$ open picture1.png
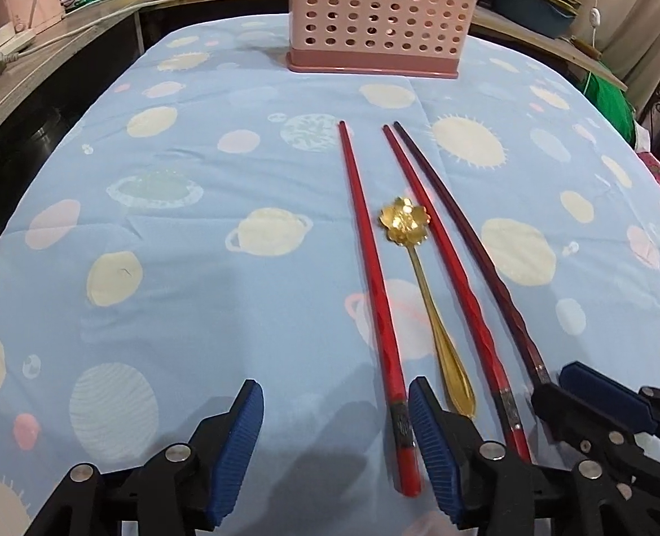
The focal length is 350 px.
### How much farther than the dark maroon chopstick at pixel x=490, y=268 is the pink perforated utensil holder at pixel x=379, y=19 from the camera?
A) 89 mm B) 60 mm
A)

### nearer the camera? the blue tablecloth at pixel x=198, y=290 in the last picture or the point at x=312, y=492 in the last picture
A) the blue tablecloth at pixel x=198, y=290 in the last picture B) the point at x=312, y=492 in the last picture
B)

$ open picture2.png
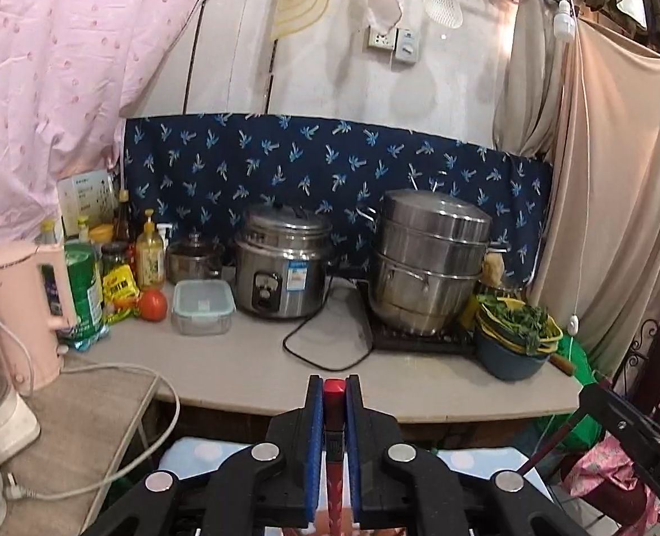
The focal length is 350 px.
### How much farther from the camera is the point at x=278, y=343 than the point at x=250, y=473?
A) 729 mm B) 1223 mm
A)

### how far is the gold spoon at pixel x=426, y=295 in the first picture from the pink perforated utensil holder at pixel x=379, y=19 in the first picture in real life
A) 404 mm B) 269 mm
B)

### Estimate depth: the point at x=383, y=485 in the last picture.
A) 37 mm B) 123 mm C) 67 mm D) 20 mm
C)

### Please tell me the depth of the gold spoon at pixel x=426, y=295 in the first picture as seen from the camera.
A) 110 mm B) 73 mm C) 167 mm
C)

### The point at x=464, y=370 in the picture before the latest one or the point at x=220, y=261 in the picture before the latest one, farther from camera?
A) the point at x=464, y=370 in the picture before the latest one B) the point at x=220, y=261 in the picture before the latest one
B)

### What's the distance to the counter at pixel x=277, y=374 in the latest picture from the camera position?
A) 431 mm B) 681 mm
B)

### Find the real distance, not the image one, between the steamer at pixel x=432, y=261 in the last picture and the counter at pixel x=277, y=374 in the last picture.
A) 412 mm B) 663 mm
A)

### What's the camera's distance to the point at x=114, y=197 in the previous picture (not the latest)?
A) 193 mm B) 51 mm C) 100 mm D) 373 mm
A)

